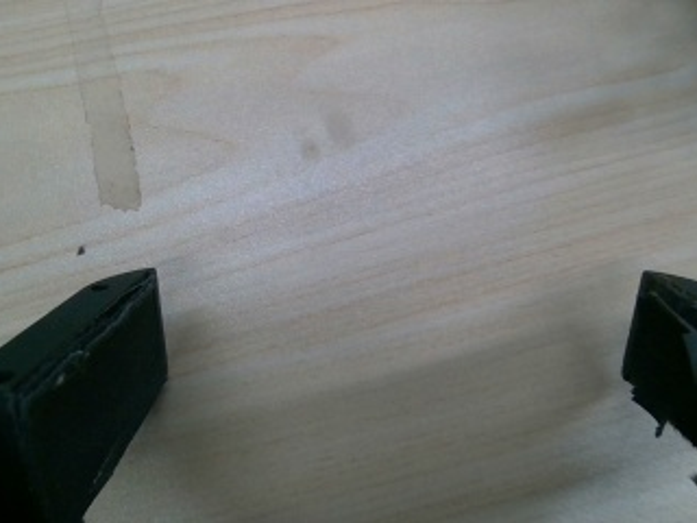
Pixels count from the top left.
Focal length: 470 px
Q: Straight-line distance, the surface at x=560, y=393 to the surface at x=203, y=310? [mm] No need to be exact. Digits only.
A: 78
Q: How far is the surface at x=539, y=256 from where the picture was taken? [mm] No need to be exact. Digits only.
A: 106
Q: what depth is the surface at x=560, y=393 at
[mm] No need to be exact. Digits only.
A: 99
Q: Range to the surface at x=203, y=310? [mm] No need to be exact. Digits only.
A: 101
